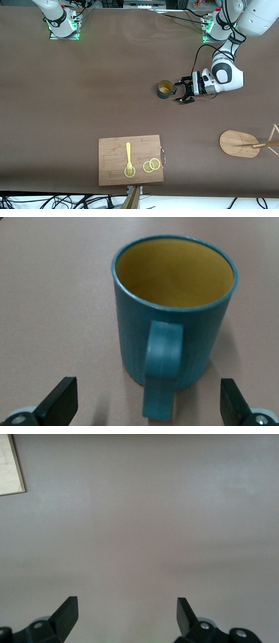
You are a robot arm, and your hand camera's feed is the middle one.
Up or down in image to aim the fingers at the cup at (173, 311): up
lateral correction for the cup at (173, 311): right by 1.5 cm
